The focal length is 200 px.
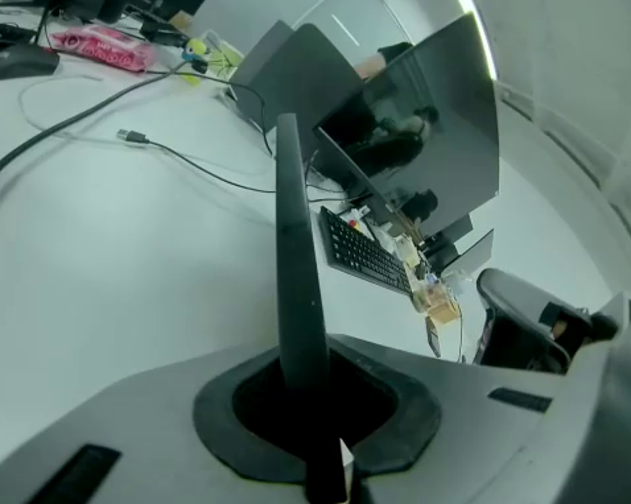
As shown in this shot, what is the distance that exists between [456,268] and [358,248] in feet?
3.32

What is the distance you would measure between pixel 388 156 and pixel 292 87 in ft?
0.82

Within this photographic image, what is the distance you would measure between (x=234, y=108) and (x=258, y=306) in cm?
45.9

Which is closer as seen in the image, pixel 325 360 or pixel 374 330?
pixel 325 360

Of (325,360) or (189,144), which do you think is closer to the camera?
(325,360)

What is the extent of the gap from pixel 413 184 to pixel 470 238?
270.0cm

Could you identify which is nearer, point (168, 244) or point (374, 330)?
point (168, 244)

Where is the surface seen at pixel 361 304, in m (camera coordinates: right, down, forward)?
(0.079, 0.091, 0.338)

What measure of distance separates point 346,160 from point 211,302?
0.35 metres

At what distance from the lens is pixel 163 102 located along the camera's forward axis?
0.666 feet

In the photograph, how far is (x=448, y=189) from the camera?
0.49m

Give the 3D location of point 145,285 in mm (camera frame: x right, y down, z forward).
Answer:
(-115, 25, 110)

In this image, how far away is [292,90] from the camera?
340mm

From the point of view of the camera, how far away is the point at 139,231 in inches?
4.75

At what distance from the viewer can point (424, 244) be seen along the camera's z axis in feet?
4.05

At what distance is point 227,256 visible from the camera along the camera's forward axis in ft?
0.59

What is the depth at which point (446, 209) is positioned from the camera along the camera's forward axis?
1.864ft

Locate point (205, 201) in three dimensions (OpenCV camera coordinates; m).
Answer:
(-0.118, -0.054, 0.190)

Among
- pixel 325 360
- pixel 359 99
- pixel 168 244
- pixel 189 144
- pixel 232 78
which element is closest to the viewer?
pixel 325 360

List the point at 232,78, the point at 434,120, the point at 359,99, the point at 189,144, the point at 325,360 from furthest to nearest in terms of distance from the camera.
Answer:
the point at 232,78 > the point at 434,120 > the point at 359,99 > the point at 189,144 > the point at 325,360

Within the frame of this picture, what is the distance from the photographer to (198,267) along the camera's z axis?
0.490ft

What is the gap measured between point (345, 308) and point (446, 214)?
0.54m

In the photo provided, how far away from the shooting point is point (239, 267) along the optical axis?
7.22 inches
